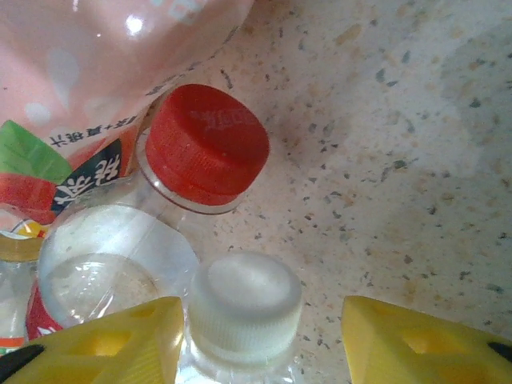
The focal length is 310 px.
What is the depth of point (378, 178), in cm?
9.0
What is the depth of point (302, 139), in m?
0.101
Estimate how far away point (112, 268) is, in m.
0.102
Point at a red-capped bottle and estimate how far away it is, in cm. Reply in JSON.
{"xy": [123, 248], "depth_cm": 10.2}
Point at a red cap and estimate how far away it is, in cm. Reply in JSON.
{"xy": [209, 146], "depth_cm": 6.9}
